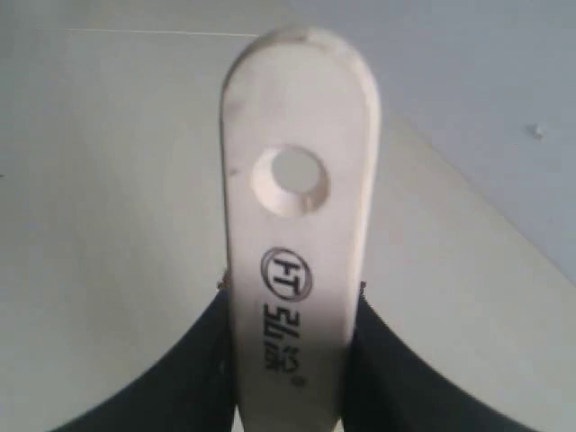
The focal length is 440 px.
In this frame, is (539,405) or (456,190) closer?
(539,405)

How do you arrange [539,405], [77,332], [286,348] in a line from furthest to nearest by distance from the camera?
1. [539,405]
2. [77,332]
3. [286,348]

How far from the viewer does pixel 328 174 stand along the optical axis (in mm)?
72

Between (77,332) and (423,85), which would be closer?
(77,332)

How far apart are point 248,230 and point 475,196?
2.199ft

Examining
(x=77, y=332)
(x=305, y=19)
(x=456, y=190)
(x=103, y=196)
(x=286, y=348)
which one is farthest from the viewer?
(x=305, y=19)

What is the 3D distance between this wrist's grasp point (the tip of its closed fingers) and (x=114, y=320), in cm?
32.7

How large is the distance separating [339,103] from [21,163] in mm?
540

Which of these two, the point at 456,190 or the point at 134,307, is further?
the point at 456,190

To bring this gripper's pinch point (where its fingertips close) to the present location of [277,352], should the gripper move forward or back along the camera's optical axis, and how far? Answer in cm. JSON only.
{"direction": "back", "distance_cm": 3.3}

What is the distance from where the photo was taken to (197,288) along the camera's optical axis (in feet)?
1.450

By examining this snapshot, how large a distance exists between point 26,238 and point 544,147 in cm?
62.4

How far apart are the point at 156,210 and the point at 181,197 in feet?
0.117

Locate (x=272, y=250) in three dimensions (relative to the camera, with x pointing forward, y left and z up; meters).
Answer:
(0.079, 0.002, -0.009)

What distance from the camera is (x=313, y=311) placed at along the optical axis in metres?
0.082

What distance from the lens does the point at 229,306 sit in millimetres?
89

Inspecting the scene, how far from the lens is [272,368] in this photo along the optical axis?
0.089 meters

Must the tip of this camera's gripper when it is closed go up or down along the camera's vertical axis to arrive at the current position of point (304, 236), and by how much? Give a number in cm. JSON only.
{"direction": "up", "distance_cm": 2.7}

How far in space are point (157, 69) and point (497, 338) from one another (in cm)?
62.0

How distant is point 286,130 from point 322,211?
1.5 centimetres

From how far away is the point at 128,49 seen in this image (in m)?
0.754

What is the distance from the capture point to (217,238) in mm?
495

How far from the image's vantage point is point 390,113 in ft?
2.657

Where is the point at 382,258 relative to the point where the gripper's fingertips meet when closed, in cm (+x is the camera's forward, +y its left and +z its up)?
(41.3, -11.5, -3.9)

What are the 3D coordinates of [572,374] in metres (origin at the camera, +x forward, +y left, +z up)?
(0.471, -0.302, -0.186)

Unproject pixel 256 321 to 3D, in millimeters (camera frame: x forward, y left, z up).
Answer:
(85, 6, -24)

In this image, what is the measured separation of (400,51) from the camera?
0.785 metres
